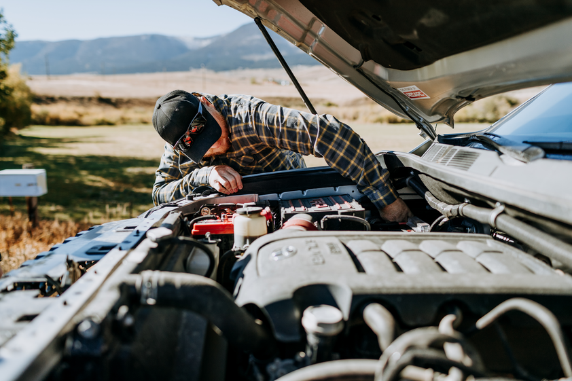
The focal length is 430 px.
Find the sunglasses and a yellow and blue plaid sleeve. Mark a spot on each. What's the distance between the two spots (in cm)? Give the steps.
Sunglasses: at (191, 131), depth ≈ 140.3 cm
Yellow and blue plaid sleeve: at (325, 147), depth ≈ 132.1 cm
Difference in the image plane ≈ 43.5 cm
Depth difference = 140.3 - 132.1 = 8.2 cm
Distance = √(difference in the image plane² + depth difference²) = √(43.5² + 8.2²) = 44.3 cm
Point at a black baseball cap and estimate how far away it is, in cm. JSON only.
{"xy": [181, 120], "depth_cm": 137.0}
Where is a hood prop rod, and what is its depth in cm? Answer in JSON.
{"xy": [284, 65], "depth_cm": 153.3}
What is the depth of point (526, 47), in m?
0.99
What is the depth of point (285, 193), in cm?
137.2
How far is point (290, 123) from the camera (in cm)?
136.5
